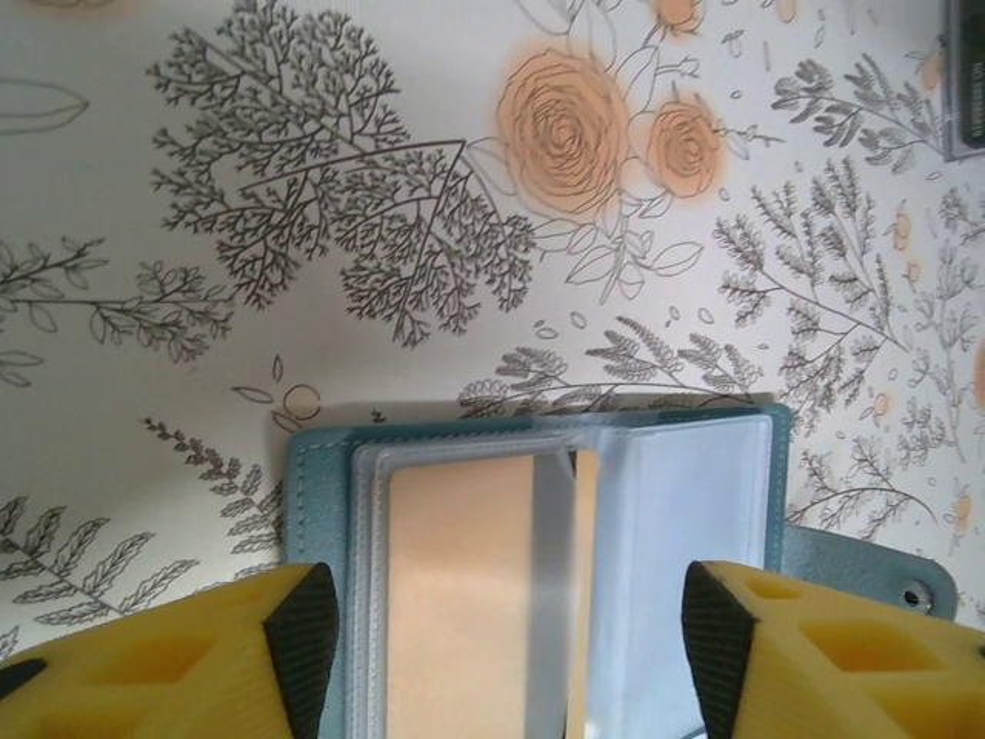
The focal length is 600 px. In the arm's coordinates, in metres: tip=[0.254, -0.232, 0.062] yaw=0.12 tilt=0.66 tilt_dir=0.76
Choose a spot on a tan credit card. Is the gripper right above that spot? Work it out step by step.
Tan credit card: at (464, 602)
Where the gripper would land: (414, 524)
Offset right in the picture ≈ 0.012 m
Offset up in the picture ≈ -0.021 m
Picture right, in the arm's axes = (cos(yaw), sin(yaw)) = (cos(0.12), sin(0.12)) = (0.993, 0.120)
Picture up, in the arm's axes = (-sin(yaw), cos(yaw)) = (-0.120, 0.993)
Move = offset right · picture right + offset up · picture up = 0.012 · (0.993, 0.120) + (-0.021) · (-0.120, 0.993) = (0.014, -0.019) m
New position = tip + move = (0.254, -0.232) + (0.014, -0.019) = (0.268, -0.251) m
Distance to move = √(0.014² + (-0.019)²) = 0.024 m
Lined up (within 0.02 m)? 0.024 ≥ 0.02, so no
